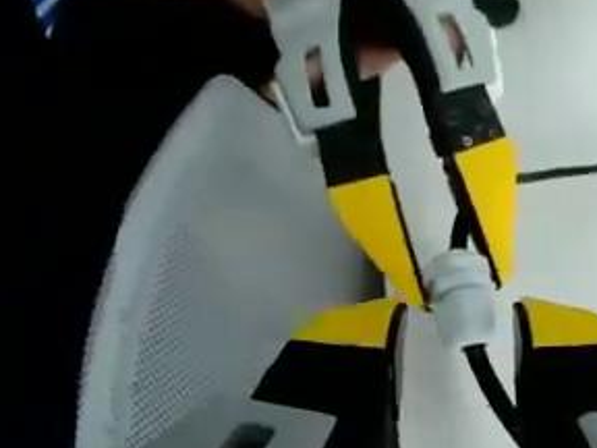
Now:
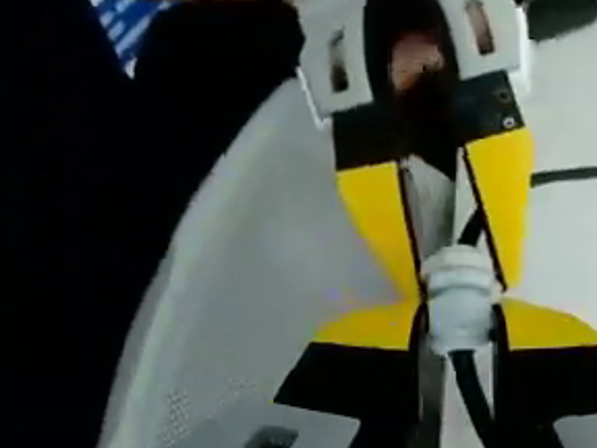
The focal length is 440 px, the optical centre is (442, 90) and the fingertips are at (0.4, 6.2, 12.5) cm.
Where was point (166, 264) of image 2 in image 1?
[116, 261]
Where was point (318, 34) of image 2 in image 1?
[293, 46]
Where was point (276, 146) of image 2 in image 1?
[215, 143]
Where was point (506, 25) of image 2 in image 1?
[480, 41]
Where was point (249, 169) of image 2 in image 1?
[190, 166]
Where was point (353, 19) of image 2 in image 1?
[329, 32]
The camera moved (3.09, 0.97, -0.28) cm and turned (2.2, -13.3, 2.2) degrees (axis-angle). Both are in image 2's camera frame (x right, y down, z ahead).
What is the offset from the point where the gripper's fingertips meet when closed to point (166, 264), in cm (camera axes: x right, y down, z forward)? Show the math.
In image 1: (116, 261)
Lens distortion: too large to triangulate
Depth by eye ~ 21.4 cm
Right of the camera ~ -16.7 cm
Down from the camera ~ 10.6 cm
Offset = (right, down, depth) - fingertips = (-16.7, 10.6, 21.4) - (0.4, 6.2, 12.5) = (-17.1, 4.4, 8.9) cm
If I closed now, would that point be between the fingertips? no
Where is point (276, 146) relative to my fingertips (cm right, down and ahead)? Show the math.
In image 1: (215, 143)
Lens distortion: too large to triangulate
Depth by eye ~ 29.5 cm
Right of the camera ~ -11.7 cm
Down from the camera ~ 3.9 cm
Offset = (right, down, depth) - fingertips = (-11.7, 3.9, 29.5) - (0.4, 6.2, 12.5) = (-12.1, -2.3, 17.0) cm
If I closed now, would that point be between the fingertips? no
